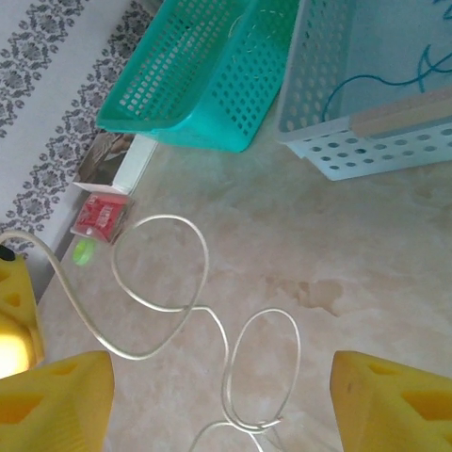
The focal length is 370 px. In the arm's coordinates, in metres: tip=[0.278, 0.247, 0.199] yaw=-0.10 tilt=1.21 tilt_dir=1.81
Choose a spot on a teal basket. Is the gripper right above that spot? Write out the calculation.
Teal basket: pixel (232, 66)
Spot straight below the gripper: (439, 439)
Offset right in the image ≈ -0.061 m
Offset up in the image ≈ 0.326 m
Image right, in the arm's axes = (cos(yaw), sin(yaw)) = (cos(-0.10), sin(-0.10)) = (0.995, -0.100)
Image up, in the arm's axes = (-sin(yaw), cos(yaw)) = (0.100, 0.995)
Move = offset right * image right + offset up * image up = -0.061 * (0.995, -0.100) + 0.326 * (0.100, 0.995) = (-0.028, 0.330) m
Target = tip + move = (0.278, 0.247) + (-0.028, 0.330) = (0.250, 0.577) m
Length of the move = sqrt((-0.028)^2 + 0.330^2) = 0.331 m
Lined up (within 0.02 m)? 0.331 >= 0.02, so no
